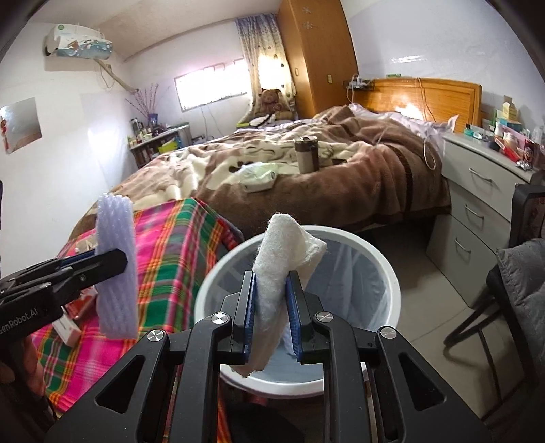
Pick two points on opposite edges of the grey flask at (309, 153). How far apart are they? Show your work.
Real span ≈ 7.5 cm
Edges: (296, 157), (318, 152)
Span in the image = √((318 - 296)² + (157 - 152)²) = 23 px
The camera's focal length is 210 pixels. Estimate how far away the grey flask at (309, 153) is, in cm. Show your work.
Distance = focal length · real span / span in the image = 210 · 7.5 / 23 = 68.5 cm
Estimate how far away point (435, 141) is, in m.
0.571
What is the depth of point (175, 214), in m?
0.462
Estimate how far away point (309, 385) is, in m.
0.134
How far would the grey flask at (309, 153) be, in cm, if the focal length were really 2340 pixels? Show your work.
Distance = focal length · real span / span in the image = 2340 · 7.5 / 23 = 763.0 cm
